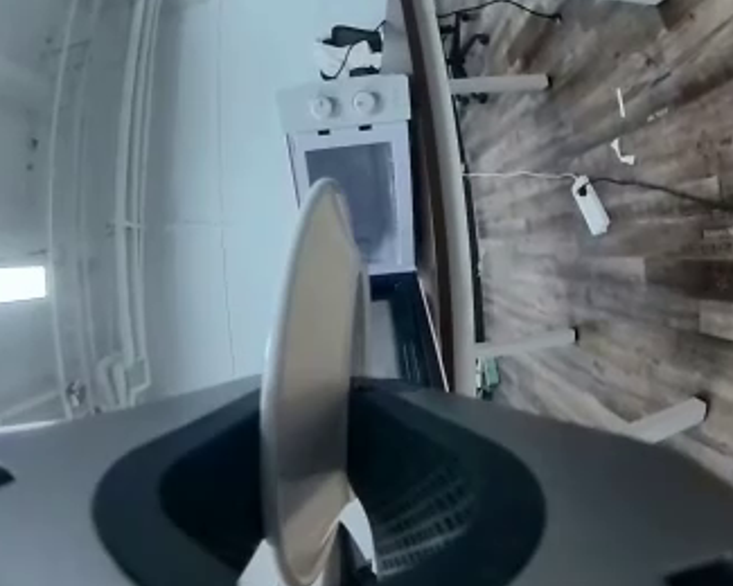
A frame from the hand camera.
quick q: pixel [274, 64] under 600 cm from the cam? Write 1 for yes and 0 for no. 1
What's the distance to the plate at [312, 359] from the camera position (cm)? 9.6 cm
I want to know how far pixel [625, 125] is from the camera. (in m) 0.891 m
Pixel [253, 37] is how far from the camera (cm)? 241.2 cm
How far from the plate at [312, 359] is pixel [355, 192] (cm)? 63.2 cm
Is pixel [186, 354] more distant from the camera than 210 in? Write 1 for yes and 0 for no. 0
